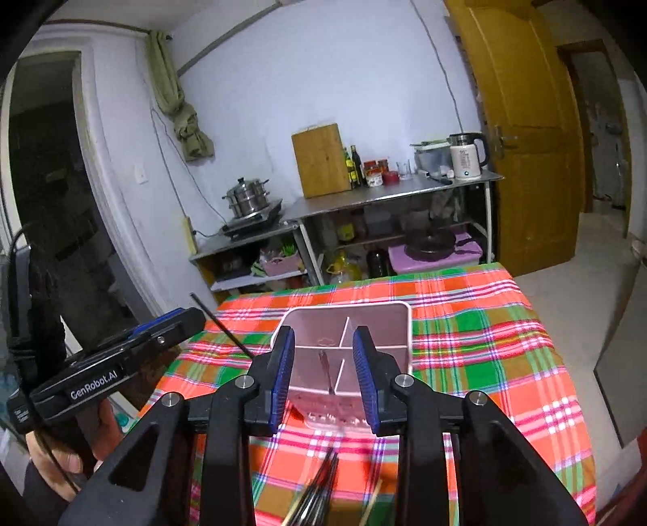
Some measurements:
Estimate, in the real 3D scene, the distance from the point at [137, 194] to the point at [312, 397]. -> 1.383 metres
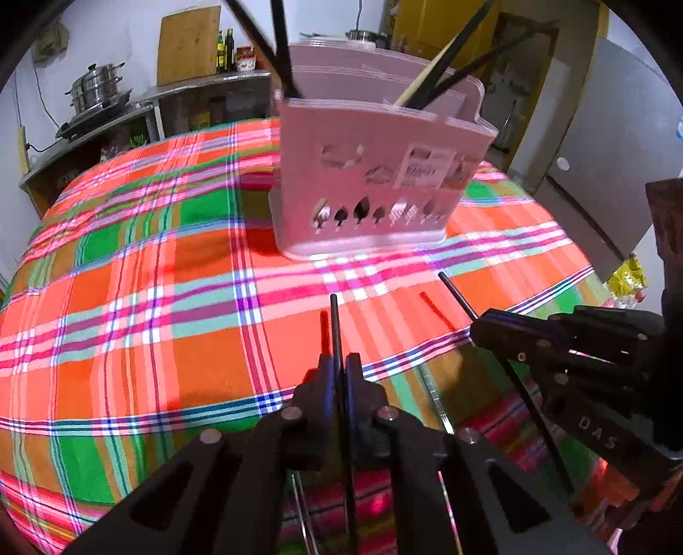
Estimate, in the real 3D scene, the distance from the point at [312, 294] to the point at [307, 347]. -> 0.035 metres
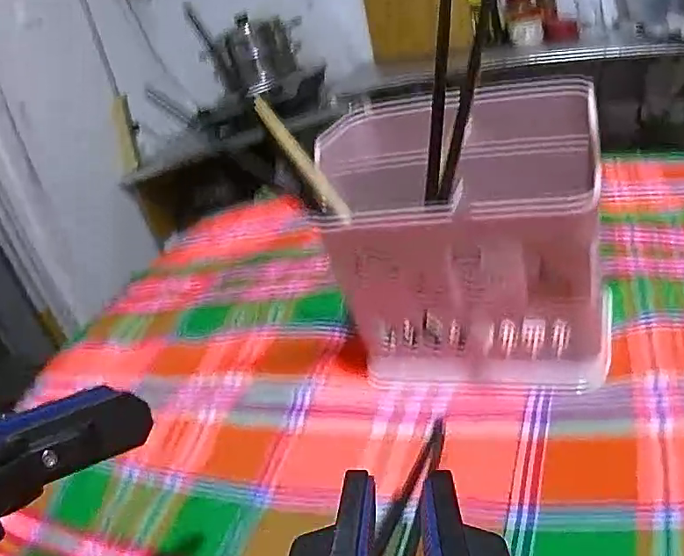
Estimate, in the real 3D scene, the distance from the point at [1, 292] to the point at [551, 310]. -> 2.090 metres
